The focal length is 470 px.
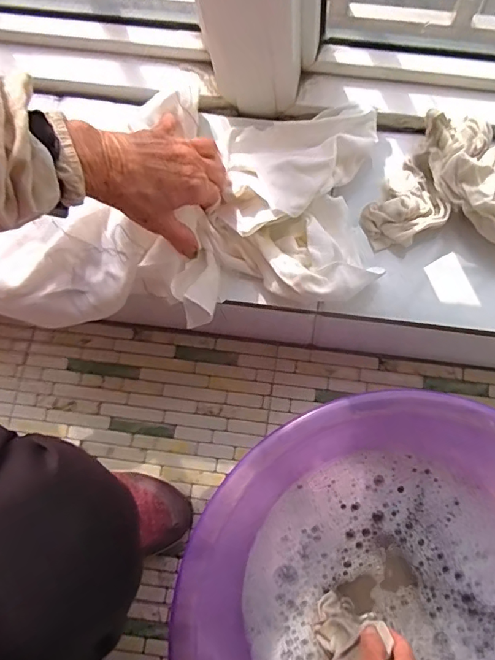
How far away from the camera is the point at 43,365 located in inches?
23.74

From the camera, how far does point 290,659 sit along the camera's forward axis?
454 millimetres

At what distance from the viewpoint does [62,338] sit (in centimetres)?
61.0

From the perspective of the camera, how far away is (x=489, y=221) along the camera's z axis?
0.417m

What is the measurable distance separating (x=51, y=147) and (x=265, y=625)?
0.462 metres

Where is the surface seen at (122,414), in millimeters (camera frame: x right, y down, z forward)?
(-145, 101, 575)

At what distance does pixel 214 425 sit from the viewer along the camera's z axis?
0.559 m

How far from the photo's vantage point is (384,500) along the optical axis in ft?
1.601

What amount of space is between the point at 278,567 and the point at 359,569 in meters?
0.084

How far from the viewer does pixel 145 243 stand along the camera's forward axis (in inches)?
17.48

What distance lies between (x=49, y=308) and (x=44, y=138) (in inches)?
7.99

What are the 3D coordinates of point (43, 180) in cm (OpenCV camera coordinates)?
(-12.3, -9.1, 30.8)

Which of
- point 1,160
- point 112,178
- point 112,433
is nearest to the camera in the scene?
point 1,160

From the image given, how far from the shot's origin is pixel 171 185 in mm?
379

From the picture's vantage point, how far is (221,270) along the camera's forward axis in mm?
461

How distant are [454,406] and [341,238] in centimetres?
18.5

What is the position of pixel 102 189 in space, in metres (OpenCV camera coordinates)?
(-0.101, -0.099, 0.353)

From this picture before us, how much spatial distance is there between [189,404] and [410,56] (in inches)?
17.44

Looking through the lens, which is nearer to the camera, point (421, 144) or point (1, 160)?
point (1, 160)

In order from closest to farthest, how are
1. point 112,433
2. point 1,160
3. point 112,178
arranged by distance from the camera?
point 1,160 < point 112,178 < point 112,433

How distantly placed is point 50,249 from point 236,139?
8.13 inches
